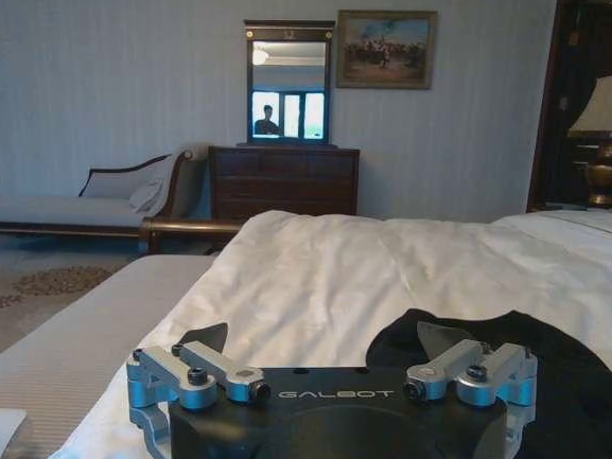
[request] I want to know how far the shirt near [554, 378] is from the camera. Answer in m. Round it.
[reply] Maybe 0.47 m.
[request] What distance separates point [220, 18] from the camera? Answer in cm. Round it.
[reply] 341 cm.
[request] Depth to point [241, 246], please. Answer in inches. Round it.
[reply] Close to 47 in.
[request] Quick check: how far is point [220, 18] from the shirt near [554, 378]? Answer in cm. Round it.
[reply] Looks like 364 cm.
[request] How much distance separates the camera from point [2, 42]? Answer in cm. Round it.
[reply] Maybe 348 cm.
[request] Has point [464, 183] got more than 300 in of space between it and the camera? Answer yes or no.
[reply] no
